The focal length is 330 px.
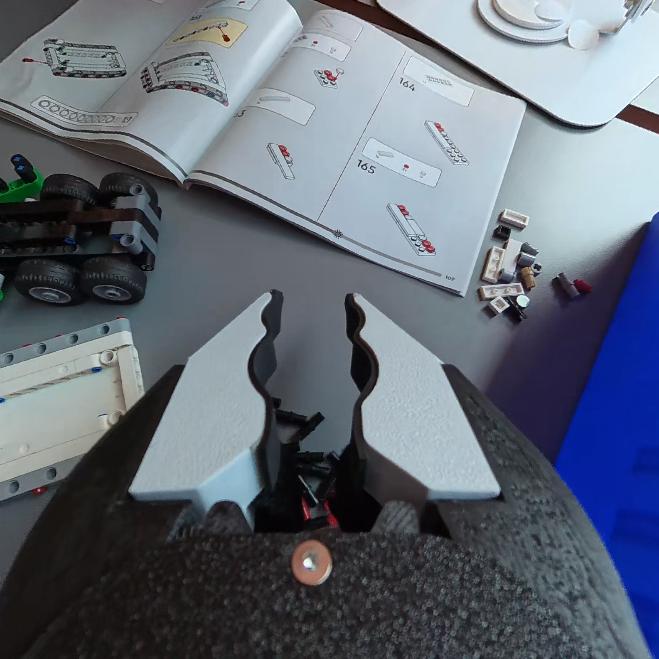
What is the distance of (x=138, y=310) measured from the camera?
188mm

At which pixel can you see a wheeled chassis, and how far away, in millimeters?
[48, 244], 169 millimeters

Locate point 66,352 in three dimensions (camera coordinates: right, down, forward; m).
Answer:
(-0.137, 0.012, 0.169)

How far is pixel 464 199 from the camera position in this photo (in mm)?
224

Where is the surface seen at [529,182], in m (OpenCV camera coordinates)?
(0.135, -0.099, 0.233)

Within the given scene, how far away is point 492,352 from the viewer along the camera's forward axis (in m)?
0.19

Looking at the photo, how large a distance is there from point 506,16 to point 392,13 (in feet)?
0.30

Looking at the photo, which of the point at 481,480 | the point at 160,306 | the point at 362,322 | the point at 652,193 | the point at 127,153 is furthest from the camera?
the point at 652,193

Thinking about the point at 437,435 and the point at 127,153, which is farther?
the point at 127,153

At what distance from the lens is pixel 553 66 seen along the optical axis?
10.60 inches

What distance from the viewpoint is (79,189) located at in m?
0.18

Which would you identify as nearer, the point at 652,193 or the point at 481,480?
the point at 481,480

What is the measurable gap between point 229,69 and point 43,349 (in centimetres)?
21.6

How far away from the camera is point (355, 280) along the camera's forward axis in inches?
7.93

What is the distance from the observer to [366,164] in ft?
0.73

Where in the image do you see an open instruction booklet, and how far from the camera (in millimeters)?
(264, 114), 218 millimeters

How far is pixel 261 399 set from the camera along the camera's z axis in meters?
0.08

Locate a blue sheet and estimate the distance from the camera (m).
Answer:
(652, 408), 0.128 m

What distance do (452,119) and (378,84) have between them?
2.32 inches

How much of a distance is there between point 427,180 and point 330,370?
0.475ft
